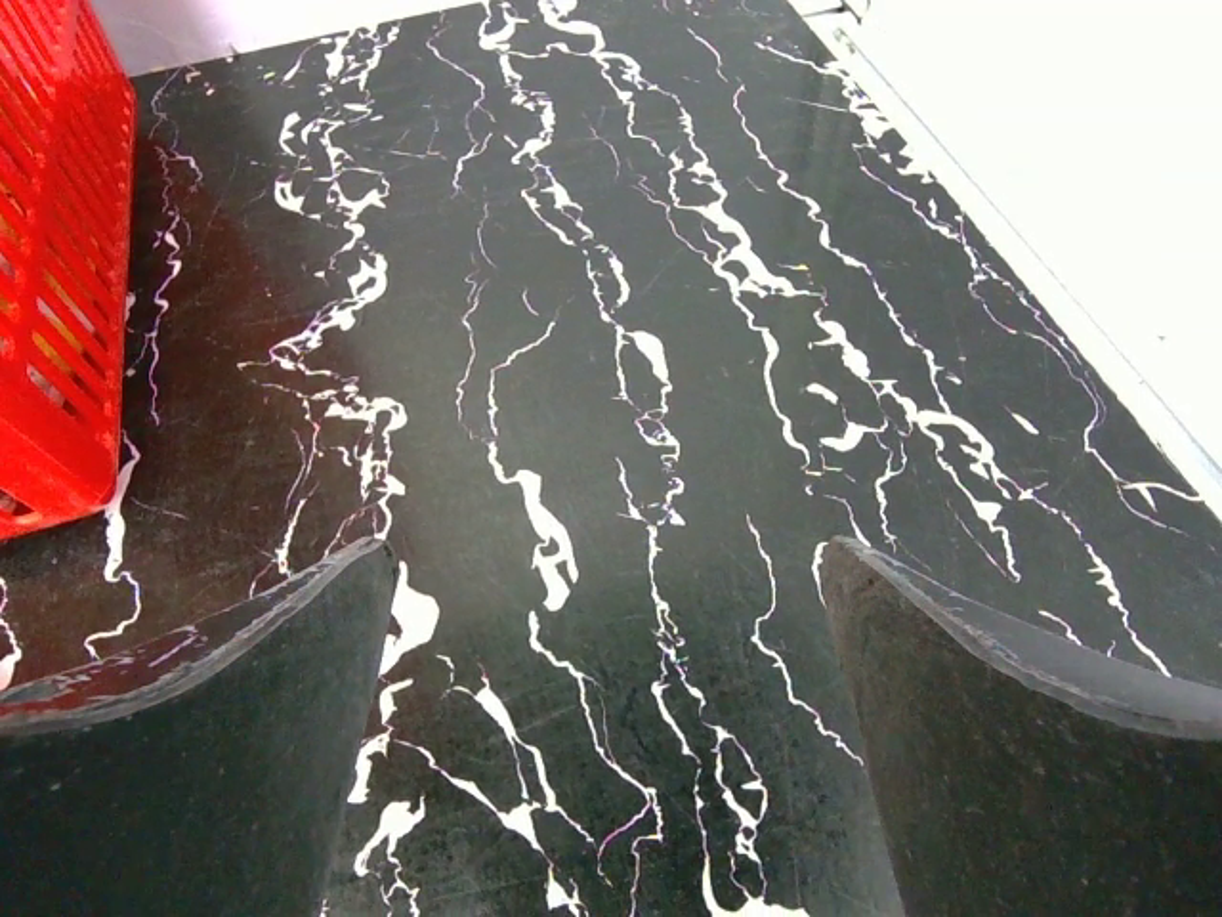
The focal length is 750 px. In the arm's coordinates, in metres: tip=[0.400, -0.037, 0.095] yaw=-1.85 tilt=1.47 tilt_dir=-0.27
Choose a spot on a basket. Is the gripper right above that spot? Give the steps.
Basket: at (65, 90)
Going straight down, the gripper lands at: (634, 694)
Error right in the image ≈ -0.216 m
Error up in the image ≈ 0.219 m
Image right, in the arm's axes = (cos(yaw), sin(yaw)) = (cos(-1.85), sin(-1.85)) = (-0.276, -0.961)
Image up, in the arm's axes = (-sin(yaw), cos(yaw)) = (0.961, -0.276)
Move = error right · image right + error up · image up = -0.216 · (-0.276, -0.961) + 0.219 · (0.961, -0.276) = (0.270, 0.147) m
New position = tip + move = (0.400, -0.037) + (0.270, 0.147) = (0.670, 0.110) m
Length of the move = √(0.270² + 0.147²) = 0.307 m
Lined up (within 0.02 m)? 0.307 ≥ 0.02, so no
